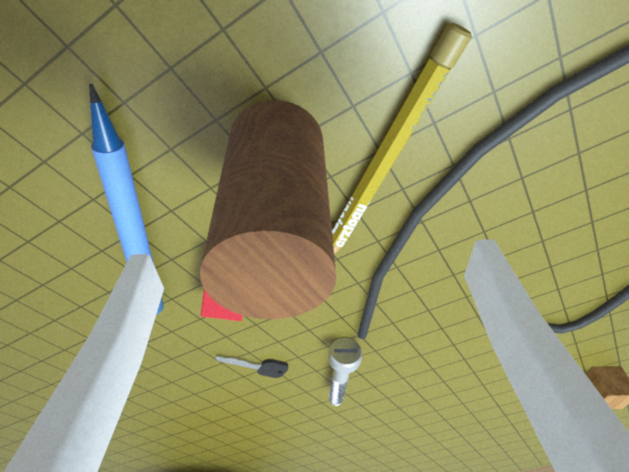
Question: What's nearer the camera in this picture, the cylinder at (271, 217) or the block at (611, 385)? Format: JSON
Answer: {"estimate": "cylinder"}

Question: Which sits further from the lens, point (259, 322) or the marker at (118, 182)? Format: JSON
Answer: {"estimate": "point (259, 322)"}

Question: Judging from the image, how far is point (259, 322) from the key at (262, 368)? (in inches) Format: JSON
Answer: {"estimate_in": 2.1}

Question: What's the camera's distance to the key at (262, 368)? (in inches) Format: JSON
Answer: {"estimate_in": 12.1}

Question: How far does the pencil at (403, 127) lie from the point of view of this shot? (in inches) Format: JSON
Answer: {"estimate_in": 6.5}

